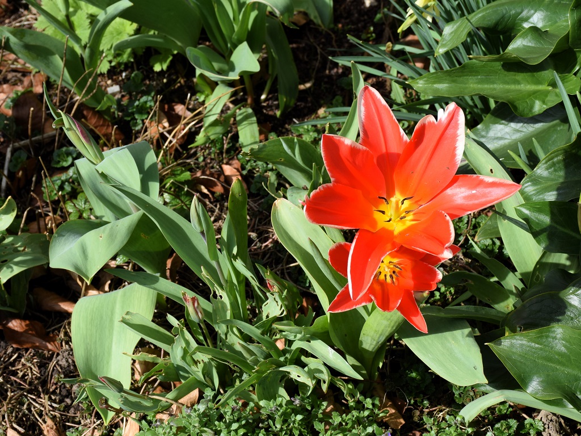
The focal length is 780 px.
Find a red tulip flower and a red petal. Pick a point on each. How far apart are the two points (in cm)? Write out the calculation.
Red tulip flower: at (398, 188), depth ~ 44.7 cm
Red petal: at (380, 132), depth ~ 44.1 cm
Difference in the image plane ~ 3.3 cm
Depth difference = 44.7 - 44.1 = 0.6 cm
Distance = sqrt(difference in the image plane**2 + depth difference**2) = sqrt(3.3**2 + 0.6**2) = 3.4 cm
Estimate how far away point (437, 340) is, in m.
0.483
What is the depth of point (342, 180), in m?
0.430
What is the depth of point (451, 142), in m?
0.432
